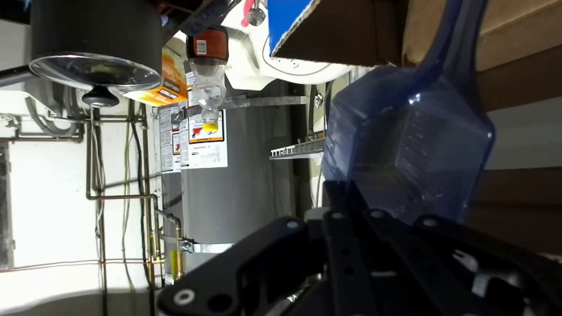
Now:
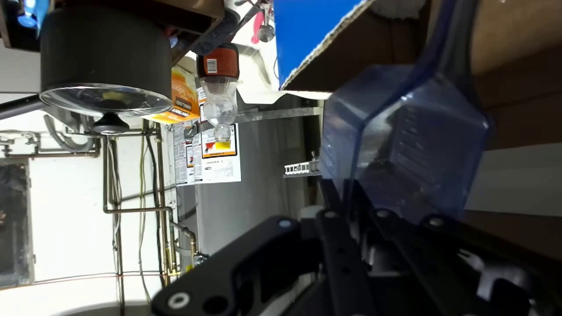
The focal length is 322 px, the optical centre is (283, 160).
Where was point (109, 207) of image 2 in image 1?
[93, 193]
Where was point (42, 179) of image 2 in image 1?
[23, 164]
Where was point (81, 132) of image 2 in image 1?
[64, 117]
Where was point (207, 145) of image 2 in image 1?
[194, 130]
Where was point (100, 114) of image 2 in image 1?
[89, 87]
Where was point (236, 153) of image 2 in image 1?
[223, 139]
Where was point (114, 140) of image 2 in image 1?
[99, 126]
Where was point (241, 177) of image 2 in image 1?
[228, 163]
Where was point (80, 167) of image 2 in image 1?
[63, 152]
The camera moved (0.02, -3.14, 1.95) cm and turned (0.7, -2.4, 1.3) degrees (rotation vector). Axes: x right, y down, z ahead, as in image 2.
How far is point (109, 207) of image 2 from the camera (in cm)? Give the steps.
In image 1: (93, 193)
Lens distortion: small
Corrected for the turn = (93, 193) rotated by (-0.7, 2.4, -1.3) degrees = (111, 200)
Disparity in y = 200 − 207 = -7 px, too small to triangulate
Depth by eye ≈ 187.5 cm
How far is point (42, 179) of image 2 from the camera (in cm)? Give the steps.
In image 1: (23, 164)
Lens distortion: small
Corrected for the turn = (23, 164) rotated by (-0.7, 2.4, -1.3) degrees = (45, 173)
Disparity in y = 173 − 179 = -6 px, too small to triangulate
Depth by eye ≈ 177.6 cm
